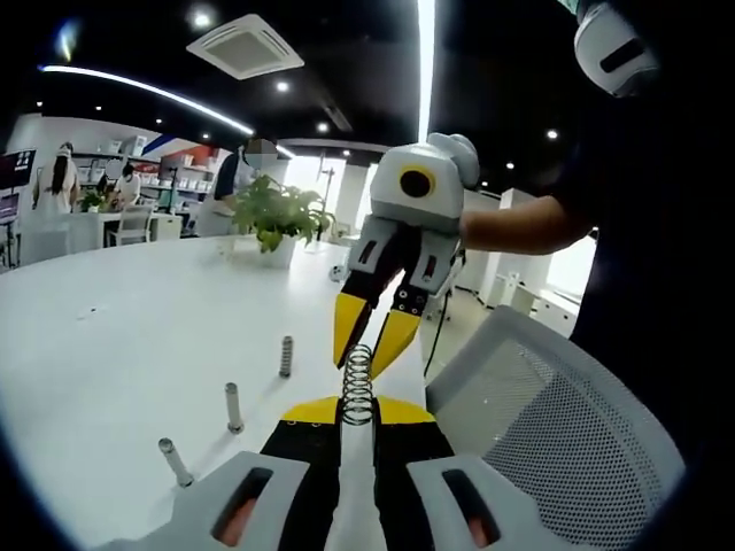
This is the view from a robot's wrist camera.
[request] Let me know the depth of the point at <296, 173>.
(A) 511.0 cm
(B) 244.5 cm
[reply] A
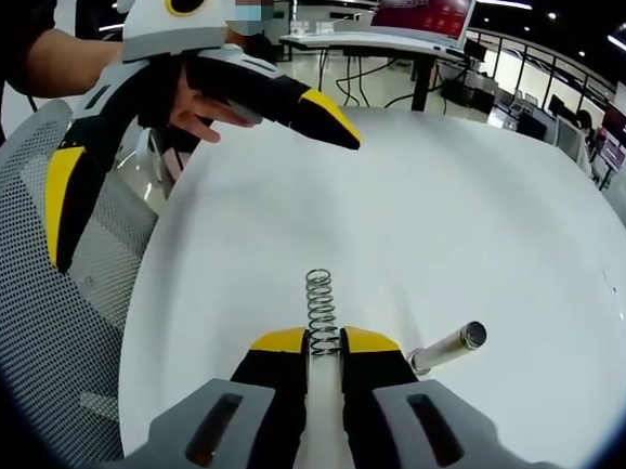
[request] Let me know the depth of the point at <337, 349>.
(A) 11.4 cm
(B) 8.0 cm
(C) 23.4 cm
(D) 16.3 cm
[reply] A
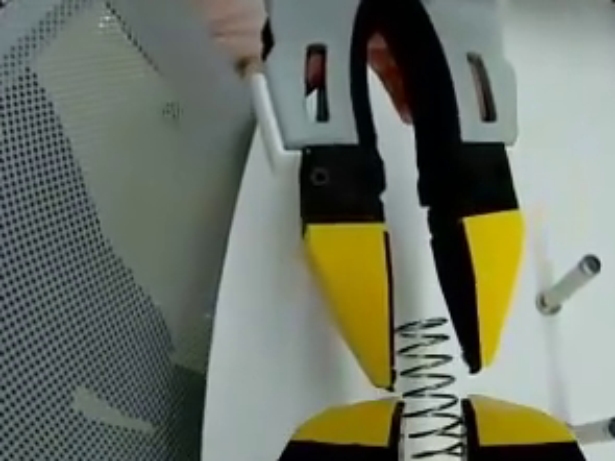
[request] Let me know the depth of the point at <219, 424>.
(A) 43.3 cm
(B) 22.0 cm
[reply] B
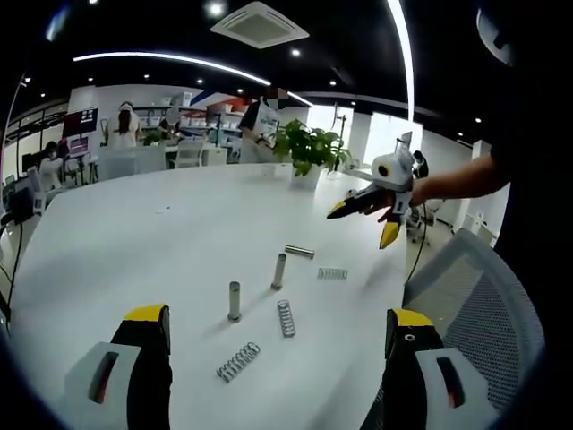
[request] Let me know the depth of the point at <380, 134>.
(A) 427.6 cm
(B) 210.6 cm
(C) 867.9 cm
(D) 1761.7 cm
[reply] A
